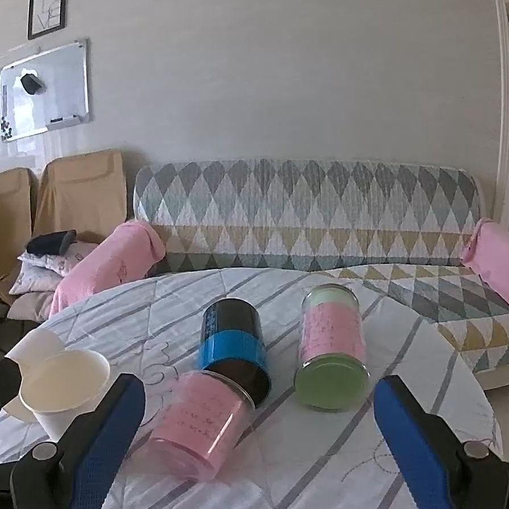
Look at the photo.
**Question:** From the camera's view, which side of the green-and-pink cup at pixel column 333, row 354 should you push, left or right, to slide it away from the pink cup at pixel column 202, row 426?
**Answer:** left

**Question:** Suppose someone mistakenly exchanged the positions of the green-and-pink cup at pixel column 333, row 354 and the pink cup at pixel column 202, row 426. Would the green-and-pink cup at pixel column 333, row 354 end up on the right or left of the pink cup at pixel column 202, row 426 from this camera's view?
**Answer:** left

